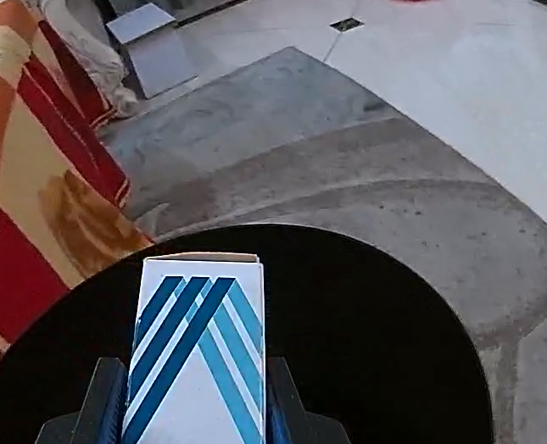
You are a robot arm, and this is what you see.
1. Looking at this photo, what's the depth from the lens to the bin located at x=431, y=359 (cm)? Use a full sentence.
Measured from the camera, the bin located at x=431, y=359 is 19.2 cm away.
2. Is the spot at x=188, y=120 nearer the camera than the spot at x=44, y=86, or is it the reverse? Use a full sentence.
Comparing how far the spot at x=188, y=120 and the spot at x=44, y=86 are from the camera, the nearer is the spot at x=44, y=86.
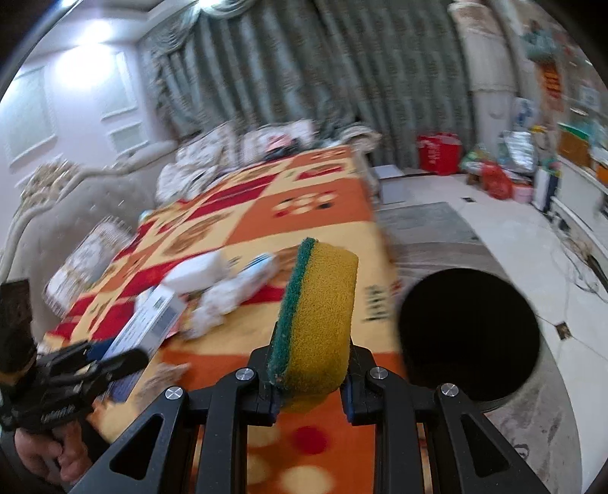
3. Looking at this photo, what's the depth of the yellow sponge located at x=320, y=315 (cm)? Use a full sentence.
Measured from the camera, the yellow sponge located at x=320, y=315 is 8.0 cm away.
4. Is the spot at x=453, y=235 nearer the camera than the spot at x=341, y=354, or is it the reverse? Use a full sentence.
Comparing how far the spot at x=453, y=235 and the spot at x=341, y=354 are from the camera, the nearer is the spot at x=341, y=354.
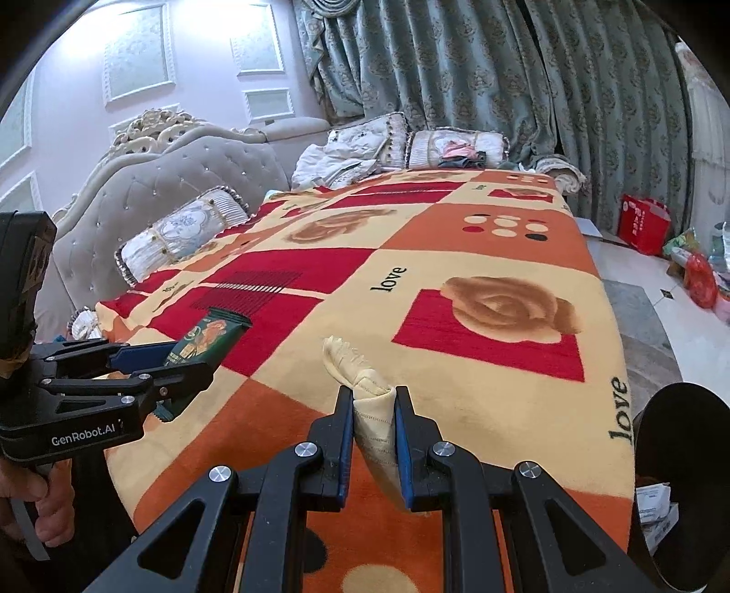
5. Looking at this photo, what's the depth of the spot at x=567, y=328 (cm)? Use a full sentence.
Measured from the camera, the spot at x=567, y=328 is 20.6 cm away.
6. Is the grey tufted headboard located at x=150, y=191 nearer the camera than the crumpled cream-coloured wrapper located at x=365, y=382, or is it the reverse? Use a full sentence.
Comparing how far the grey tufted headboard located at x=150, y=191 and the crumpled cream-coloured wrapper located at x=365, y=382 are from the camera, the nearer is the crumpled cream-coloured wrapper.
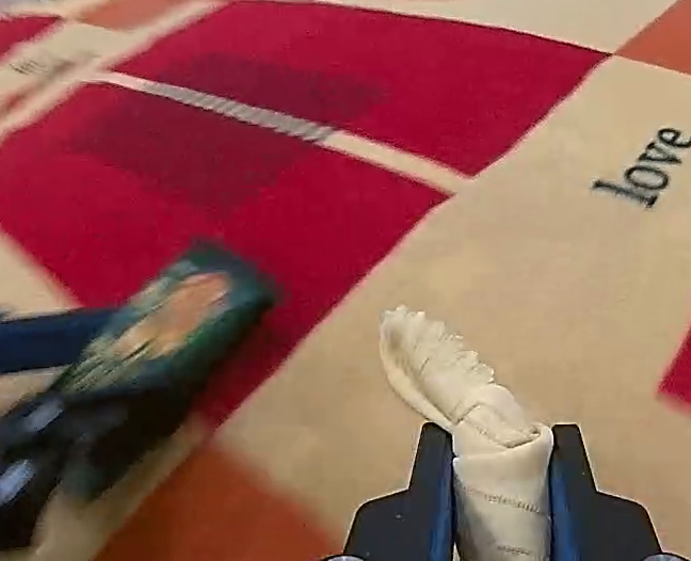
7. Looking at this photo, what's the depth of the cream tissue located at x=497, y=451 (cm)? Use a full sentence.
Measured from the camera, the cream tissue located at x=497, y=451 is 11.0 cm away.
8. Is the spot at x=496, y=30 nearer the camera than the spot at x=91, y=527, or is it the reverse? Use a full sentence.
Comparing how far the spot at x=496, y=30 and the spot at x=91, y=527 are from the camera, the nearer is the spot at x=91, y=527.
